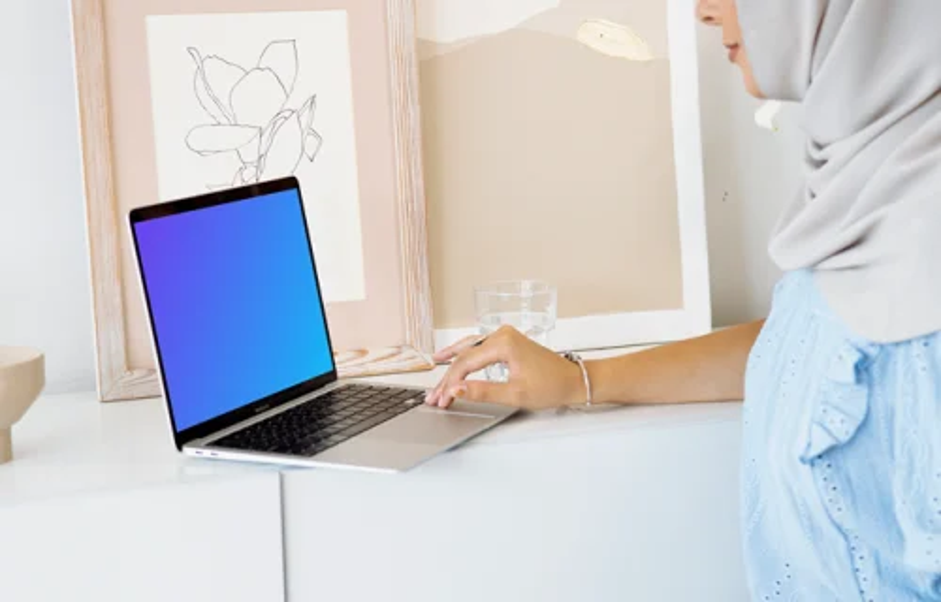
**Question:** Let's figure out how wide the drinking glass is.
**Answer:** 0.09 metres

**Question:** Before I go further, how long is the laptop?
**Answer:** 0.34 metres

